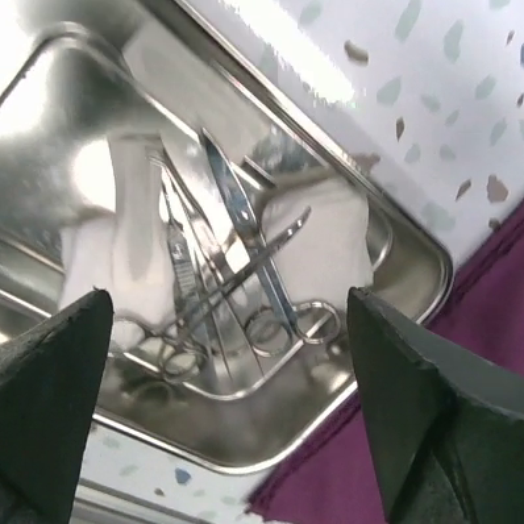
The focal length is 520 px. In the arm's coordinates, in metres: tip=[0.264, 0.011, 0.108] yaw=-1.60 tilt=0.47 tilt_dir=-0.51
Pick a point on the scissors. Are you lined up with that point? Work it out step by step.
Scissors: at (312, 320)
Where the gripper would land: (189, 179)
Error right in the picture ~ 0.065 m
Error up in the picture ~ -0.089 m
Picture right, in the arm's axes = (cos(yaw), sin(yaw)) = (cos(-1.60), sin(-1.60)) = (-0.029, -1.000)
Picture up, in the arm's axes = (-sin(yaw), cos(yaw)) = (1.000, -0.029)
Move = error right * picture right + error up * picture up = 0.065 * (-0.029, -1.000) + (-0.089) * (1.000, -0.029) = (-0.091, -0.062) m
New position = tip + move = (0.264, 0.011) + (-0.091, -0.062) = (0.173, -0.051) m
Length of the move = sqrt((-0.091)**2 + (-0.062)**2) = 0.110 m
Lined up (within 0.02 m)? 0.110 >= 0.02, so no
